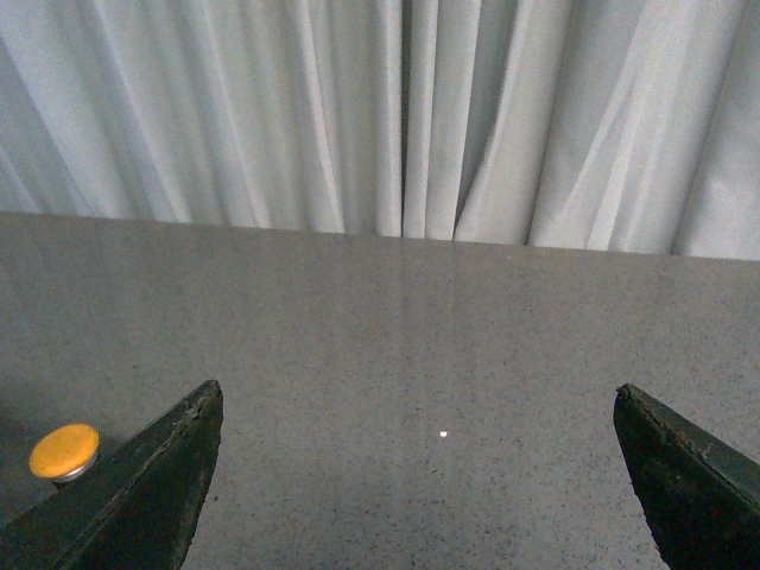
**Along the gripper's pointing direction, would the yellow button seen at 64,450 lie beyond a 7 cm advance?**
Yes.

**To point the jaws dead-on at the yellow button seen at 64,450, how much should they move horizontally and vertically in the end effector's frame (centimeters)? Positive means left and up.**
(20.3, -16.1)

